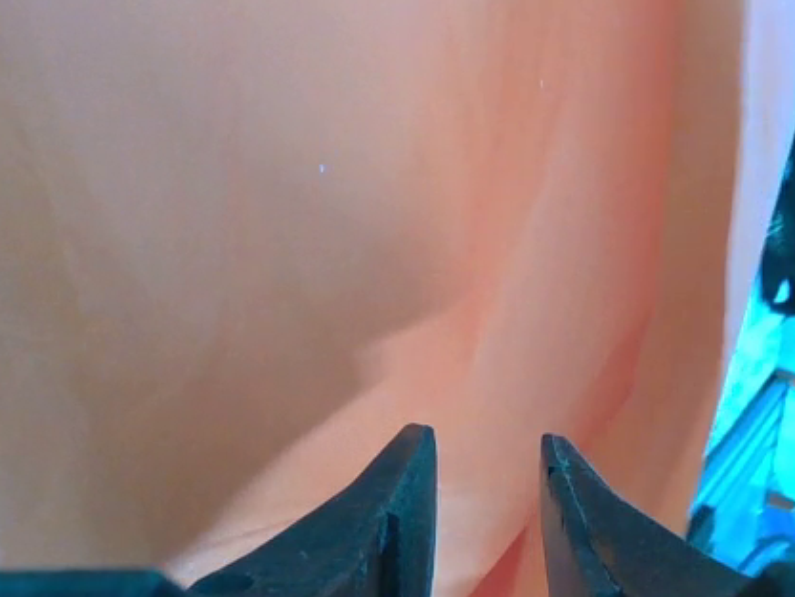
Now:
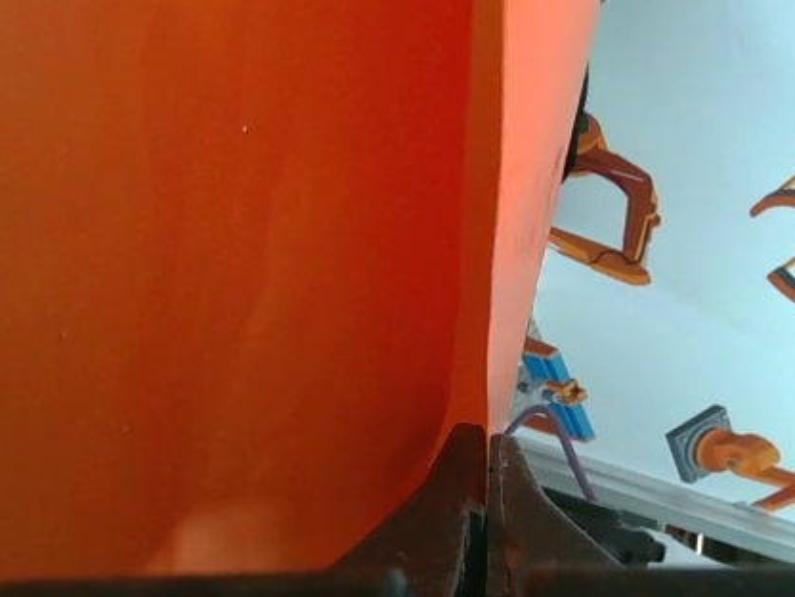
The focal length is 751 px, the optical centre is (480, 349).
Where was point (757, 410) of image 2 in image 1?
out of view
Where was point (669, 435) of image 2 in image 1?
out of view
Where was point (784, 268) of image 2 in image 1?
out of view
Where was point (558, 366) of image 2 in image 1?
out of view
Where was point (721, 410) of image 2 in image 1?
out of view
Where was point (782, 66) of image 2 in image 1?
out of view
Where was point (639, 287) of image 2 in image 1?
out of view
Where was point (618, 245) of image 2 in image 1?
out of view
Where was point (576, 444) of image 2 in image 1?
out of view
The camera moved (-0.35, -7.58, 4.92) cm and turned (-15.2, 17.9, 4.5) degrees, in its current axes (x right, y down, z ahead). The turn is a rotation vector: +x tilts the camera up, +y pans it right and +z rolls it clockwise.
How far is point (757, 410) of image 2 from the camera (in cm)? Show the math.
Same point in image 1: out of view, so can't triangulate
Depth by eye ~ 76.6 cm
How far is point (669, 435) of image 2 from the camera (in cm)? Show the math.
Same point in image 1: out of view, so can't triangulate
Depth by eye ~ 82.3 cm
